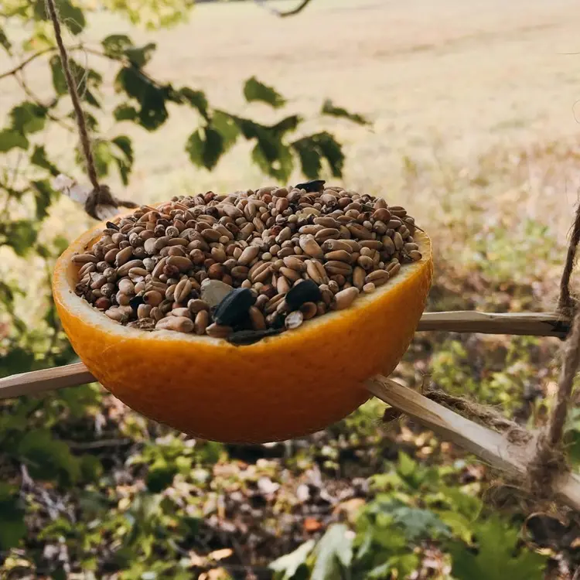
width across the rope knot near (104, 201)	1 cm.
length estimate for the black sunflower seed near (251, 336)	1 cm.
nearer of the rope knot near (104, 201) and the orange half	The orange half.
